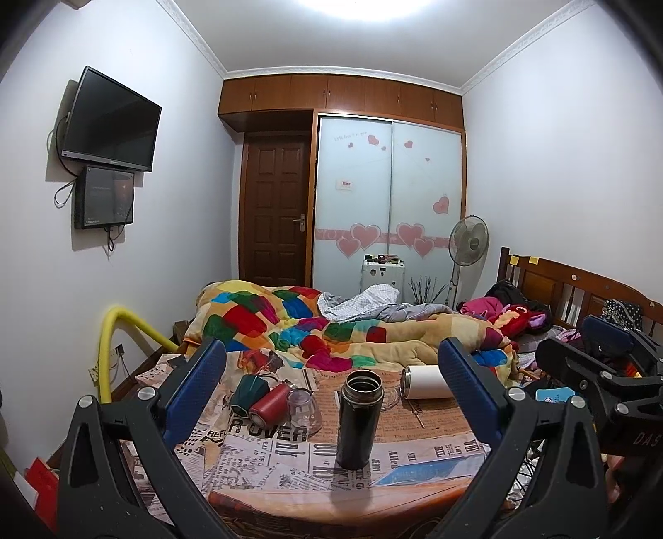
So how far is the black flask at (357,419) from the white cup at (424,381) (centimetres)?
26.7
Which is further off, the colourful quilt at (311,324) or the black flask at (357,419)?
colourful quilt
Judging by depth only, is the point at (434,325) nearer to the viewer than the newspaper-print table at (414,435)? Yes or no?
no
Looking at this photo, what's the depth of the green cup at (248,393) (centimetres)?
48.1
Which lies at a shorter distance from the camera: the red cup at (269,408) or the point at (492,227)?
red cup at (269,408)
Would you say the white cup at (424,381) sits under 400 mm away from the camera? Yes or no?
no
